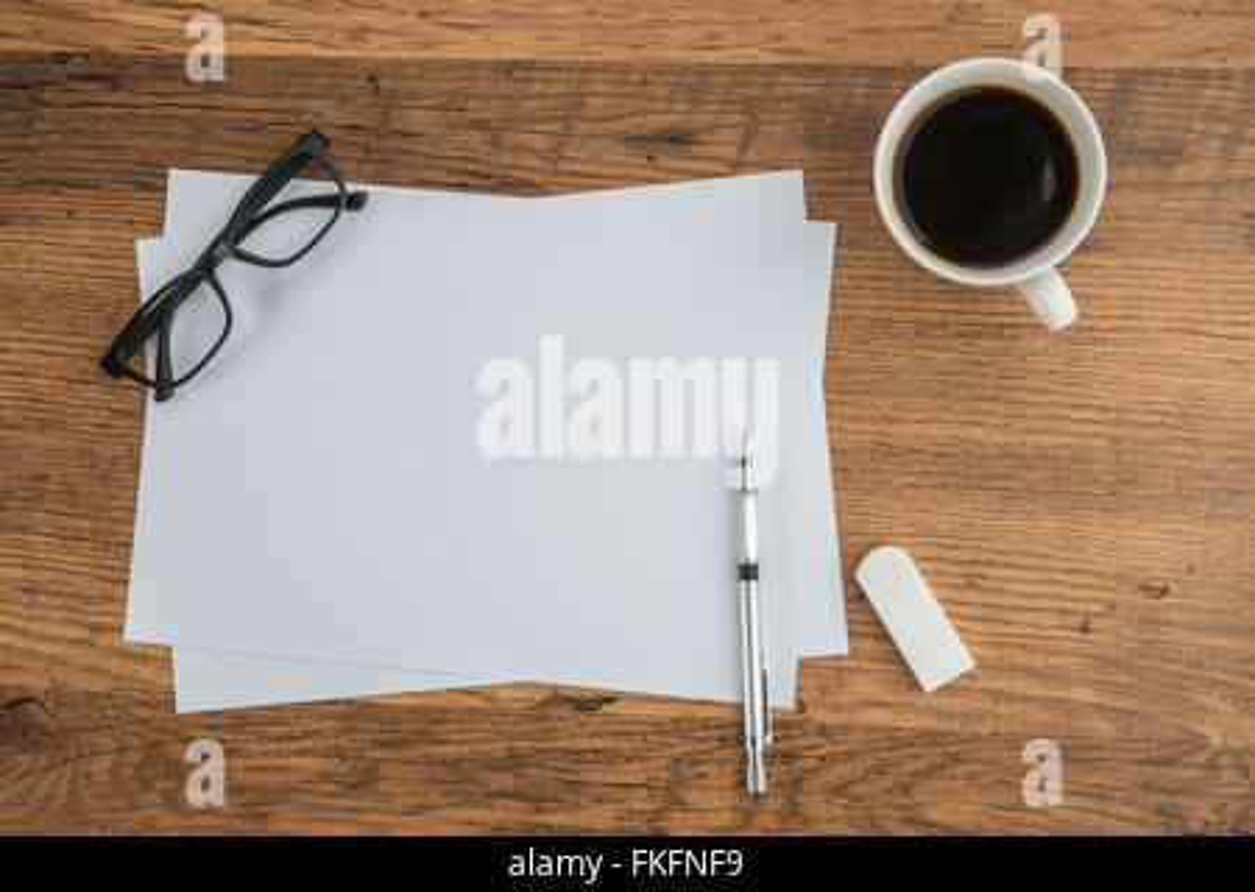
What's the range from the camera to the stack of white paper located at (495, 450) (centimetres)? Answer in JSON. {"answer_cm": 54.7}
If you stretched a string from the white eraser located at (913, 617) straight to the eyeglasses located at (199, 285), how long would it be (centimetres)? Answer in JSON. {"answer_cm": 34.8}
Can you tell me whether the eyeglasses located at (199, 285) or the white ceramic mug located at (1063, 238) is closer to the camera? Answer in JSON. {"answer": "white ceramic mug"}
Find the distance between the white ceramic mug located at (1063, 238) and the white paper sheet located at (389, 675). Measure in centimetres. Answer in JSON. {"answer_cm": 33.8}
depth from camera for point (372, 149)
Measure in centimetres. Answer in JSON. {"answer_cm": 54.8}
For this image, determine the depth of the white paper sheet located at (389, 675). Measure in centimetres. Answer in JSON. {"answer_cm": 54.7}
